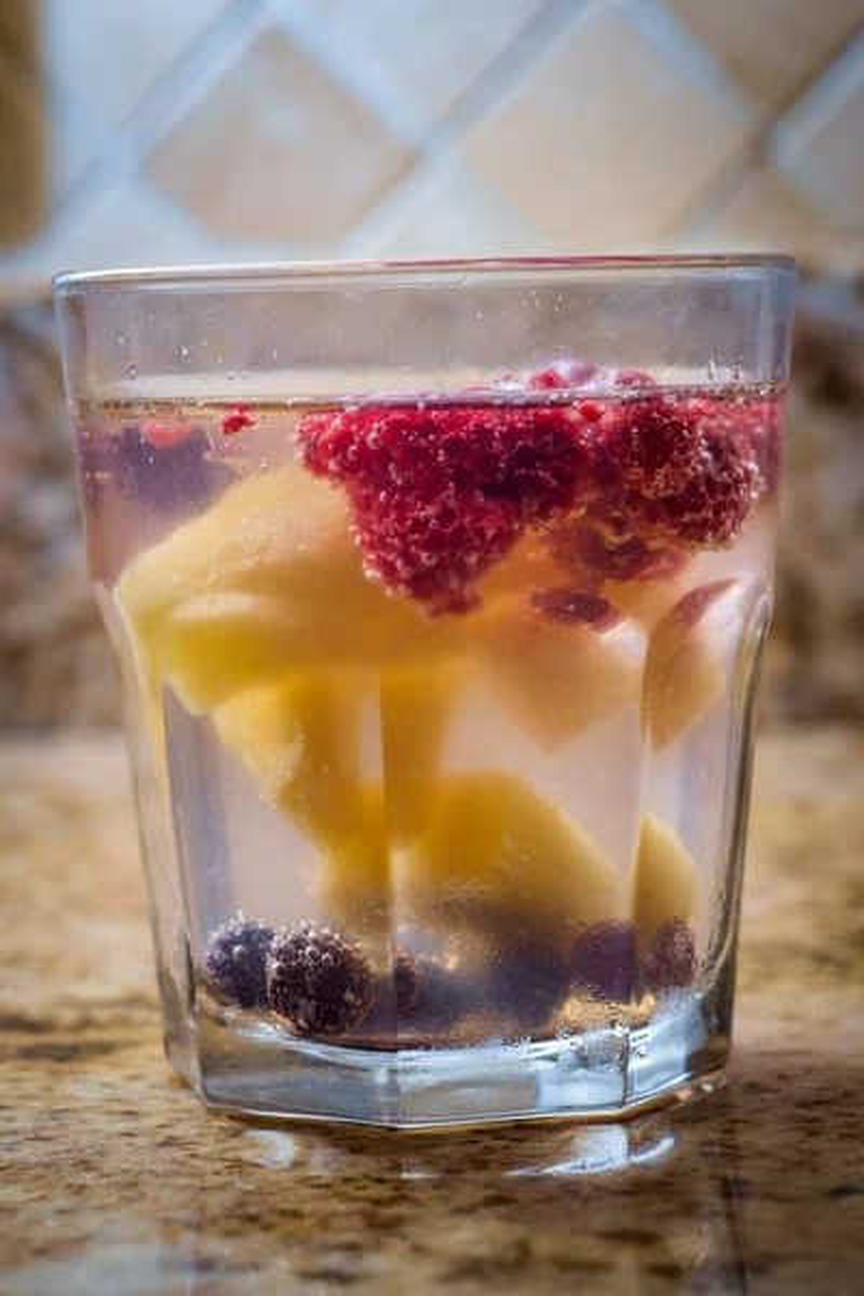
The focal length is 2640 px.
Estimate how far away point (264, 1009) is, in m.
0.316
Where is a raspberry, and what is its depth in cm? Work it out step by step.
Location: (443, 489)
Edges: (312, 471), (577, 484)
Size in pixels = √((577 - 312)² + (484 - 471)²) = 265 px
Real size ≈ 3.0 cm
Depth = focal length × real size / size in pixels = 2640 × 3.0 / 265 = 29.9 cm
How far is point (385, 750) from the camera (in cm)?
30.7
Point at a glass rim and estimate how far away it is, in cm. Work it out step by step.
Location: (409, 273)
Edges: (52, 286), (791, 260)
Size in pixels = √((791 - 52)² + (286 - 260)²) = 739 px
Real size ≈ 8.3 cm
Depth = focal length × real size / size in pixels = 2640 × 8.3 / 739 = 29.7 cm
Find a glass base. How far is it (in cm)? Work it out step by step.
Location: (459, 1074)
Edges: (195, 1078), (722, 1061)
Size in pixels = √((722 - 195)² + (1078 - 1061)²) = 527 px
Real size ≈ 6.3 cm
Depth = focal length × real size / size in pixels = 2640 × 6.3 / 527 = 31.6 cm
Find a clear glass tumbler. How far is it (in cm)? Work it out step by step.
Location: (439, 666)
Edges: (413, 264), (459, 1119)
Size in pixels = √((459 - 413)² + (1119 - 264)²) = 856 px
Real size ≈ 10.0 cm
Depth = focal length × real size / size in pixels = 2640 × 10.0 / 856 = 30.8 cm
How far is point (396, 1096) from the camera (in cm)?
31.0
